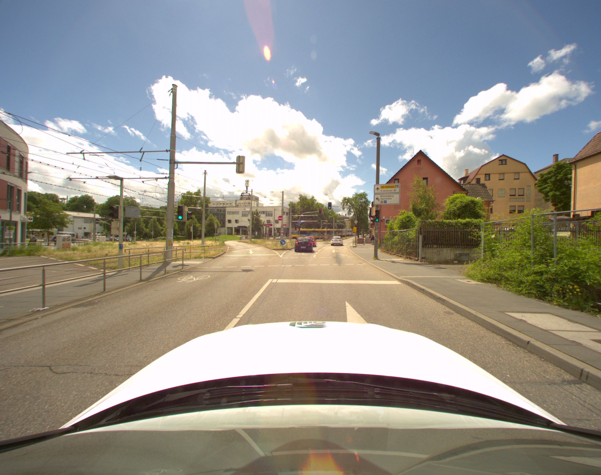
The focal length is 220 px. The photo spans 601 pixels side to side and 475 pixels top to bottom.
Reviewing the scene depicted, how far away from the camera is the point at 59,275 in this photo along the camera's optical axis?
8963mm

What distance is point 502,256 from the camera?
719 cm

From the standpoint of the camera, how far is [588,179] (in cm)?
2816

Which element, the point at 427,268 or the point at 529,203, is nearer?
the point at 427,268

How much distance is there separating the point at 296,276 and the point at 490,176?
1985 inches

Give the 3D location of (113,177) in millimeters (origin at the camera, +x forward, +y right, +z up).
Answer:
(9340, -7948, 2398)

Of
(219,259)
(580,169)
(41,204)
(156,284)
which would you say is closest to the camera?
(156,284)

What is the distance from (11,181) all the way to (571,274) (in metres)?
41.8

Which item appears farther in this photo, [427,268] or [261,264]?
[261,264]

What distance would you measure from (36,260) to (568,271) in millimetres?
23061

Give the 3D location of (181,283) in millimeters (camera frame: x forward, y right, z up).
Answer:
(7532, -4127, -1552)

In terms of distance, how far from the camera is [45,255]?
52.0 feet

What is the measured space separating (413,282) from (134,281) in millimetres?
9179

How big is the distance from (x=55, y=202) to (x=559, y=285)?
6103 cm

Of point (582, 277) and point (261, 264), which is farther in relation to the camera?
point (261, 264)

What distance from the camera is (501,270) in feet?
21.9

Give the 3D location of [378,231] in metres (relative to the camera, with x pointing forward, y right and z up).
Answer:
(26.96, 8.89, 0.60)

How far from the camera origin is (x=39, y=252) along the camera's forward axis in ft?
53.7

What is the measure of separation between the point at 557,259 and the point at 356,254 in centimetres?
1370

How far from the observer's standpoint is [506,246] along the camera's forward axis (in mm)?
7358

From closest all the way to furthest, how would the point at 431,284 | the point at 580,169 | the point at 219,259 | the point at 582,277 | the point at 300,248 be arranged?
1. the point at 582,277
2. the point at 431,284
3. the point at 219,259
4. the point at 300,248
5. the point at 580,169

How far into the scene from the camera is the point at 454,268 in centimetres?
1036

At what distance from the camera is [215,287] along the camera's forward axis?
691 centimetres
